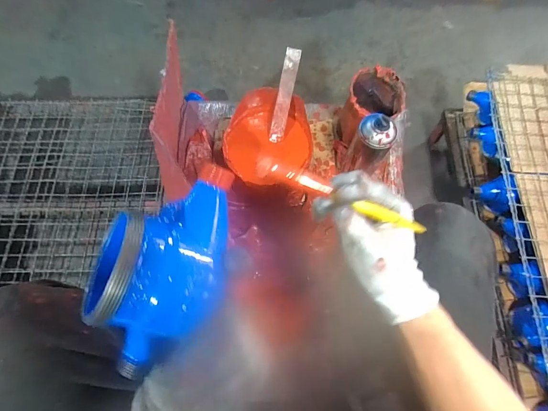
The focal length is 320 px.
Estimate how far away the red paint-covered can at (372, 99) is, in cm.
64.5
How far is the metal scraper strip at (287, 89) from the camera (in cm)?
56.7
